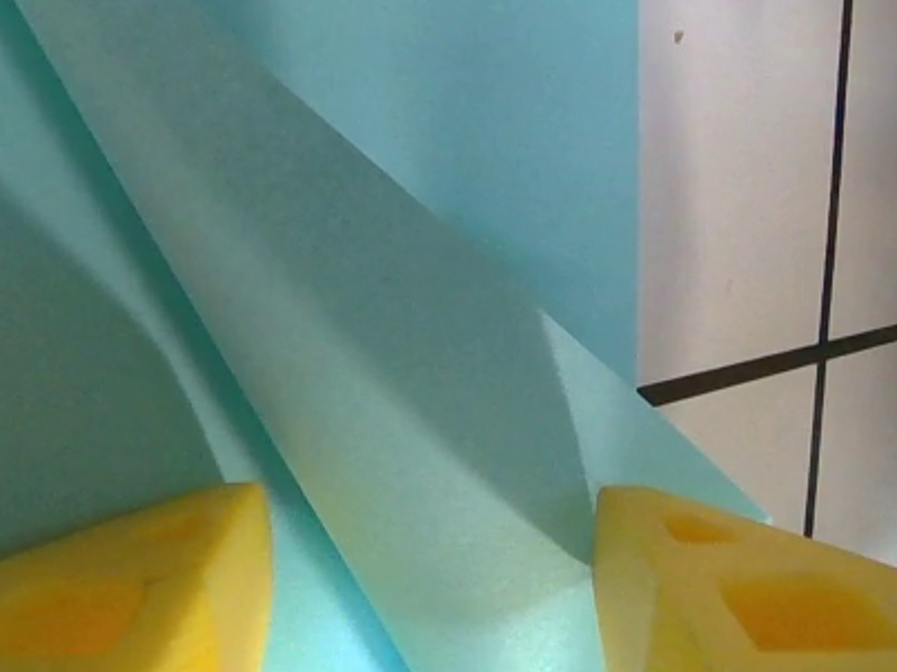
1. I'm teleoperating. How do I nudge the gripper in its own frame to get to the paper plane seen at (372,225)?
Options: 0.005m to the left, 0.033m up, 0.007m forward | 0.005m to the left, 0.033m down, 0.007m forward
0.005m to the left, 0.033m up, 0.007m forward
